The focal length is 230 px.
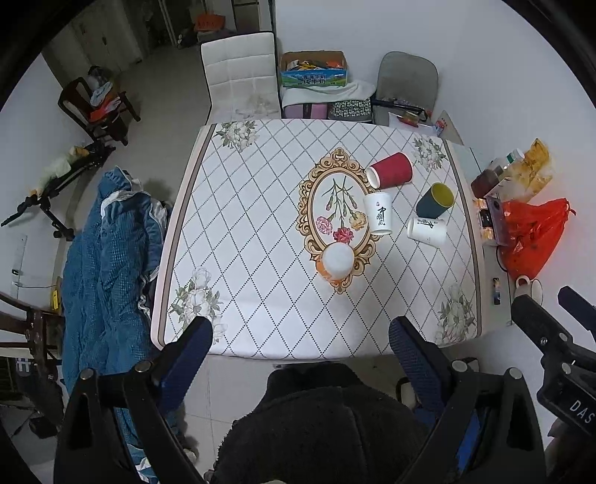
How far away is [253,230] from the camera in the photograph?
0.56 metres

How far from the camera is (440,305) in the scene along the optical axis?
506mm

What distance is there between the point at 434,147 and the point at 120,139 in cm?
263.5

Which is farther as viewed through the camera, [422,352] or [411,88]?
[411,88]

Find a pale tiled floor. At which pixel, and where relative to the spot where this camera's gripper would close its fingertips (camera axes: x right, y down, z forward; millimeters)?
(157, 123), offset (-1426, -1327, 1585)

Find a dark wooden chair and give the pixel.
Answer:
[115,129]

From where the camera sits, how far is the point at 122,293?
783 millimetres

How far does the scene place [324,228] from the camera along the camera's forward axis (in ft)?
1.85

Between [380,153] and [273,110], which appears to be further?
[273,110]

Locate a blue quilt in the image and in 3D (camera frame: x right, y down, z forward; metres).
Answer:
[108,261], at (-0.827, 0.044, 0.742)

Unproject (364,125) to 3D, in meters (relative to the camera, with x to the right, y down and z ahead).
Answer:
(0.229, -0.433, 0.676)

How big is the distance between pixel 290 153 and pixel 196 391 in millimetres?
1322

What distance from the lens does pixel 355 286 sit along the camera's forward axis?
1.718 ft

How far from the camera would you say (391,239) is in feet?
1.83

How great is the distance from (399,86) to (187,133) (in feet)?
5.59

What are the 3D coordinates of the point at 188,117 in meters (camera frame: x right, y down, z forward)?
(-1.032, -1.259, 1.707)

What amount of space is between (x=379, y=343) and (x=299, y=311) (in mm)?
204

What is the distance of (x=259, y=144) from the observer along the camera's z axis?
64.4cm

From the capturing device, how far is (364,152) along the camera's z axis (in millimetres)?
638
